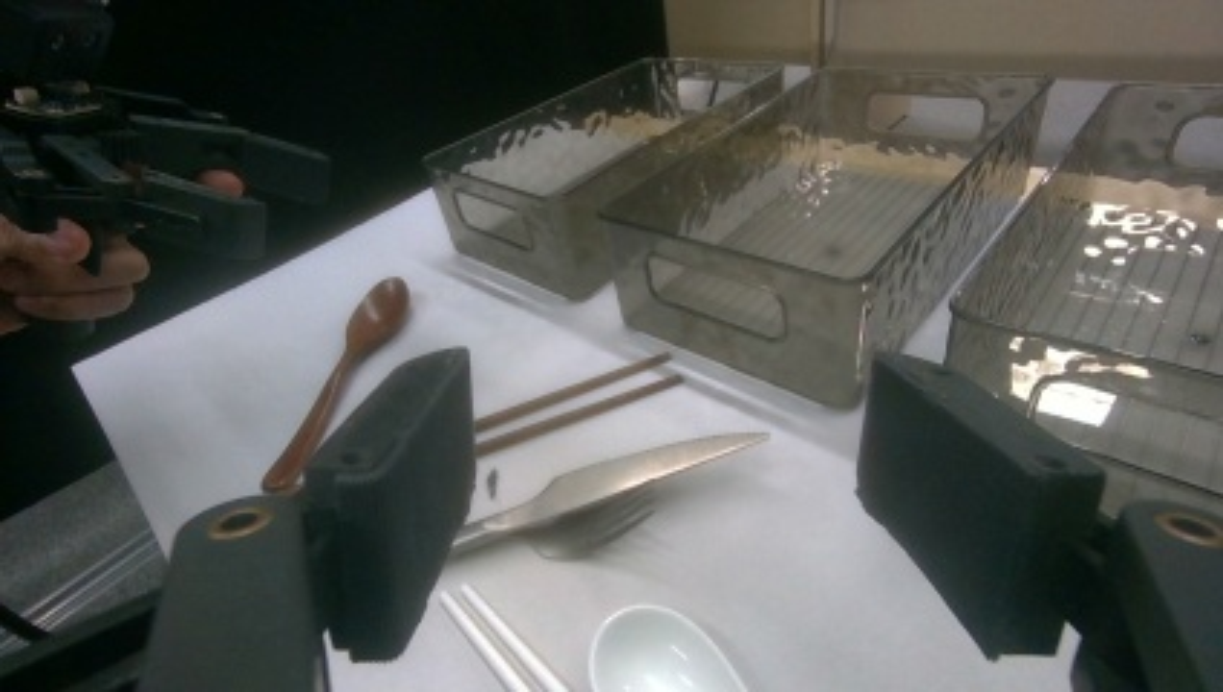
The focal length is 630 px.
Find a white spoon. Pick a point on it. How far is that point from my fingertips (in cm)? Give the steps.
Where the fingertips would meet: pixel (660, 383), depth ≈ 11.2 cm
White spoon: pixel (656, 655), depth ≈ 21.2 cm
Forward = object depth − fingertip depth = 21.2 − 11.2 = 10.0 cm
Right of the fingertips ≈ 0.7 cm
Down from the fingertips ≈ 9.8 cm
Total distance = √(forward² + right² + down²) = √(10.0² + 0.7² + 9.8²) = 14.0 cm
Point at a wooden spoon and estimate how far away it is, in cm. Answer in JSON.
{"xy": [379, 315], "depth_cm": 42.6}
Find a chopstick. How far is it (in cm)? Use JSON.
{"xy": [503, 650], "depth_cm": 23.8}
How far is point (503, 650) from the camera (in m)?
0.238
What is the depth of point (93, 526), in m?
1.211
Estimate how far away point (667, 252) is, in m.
0.318
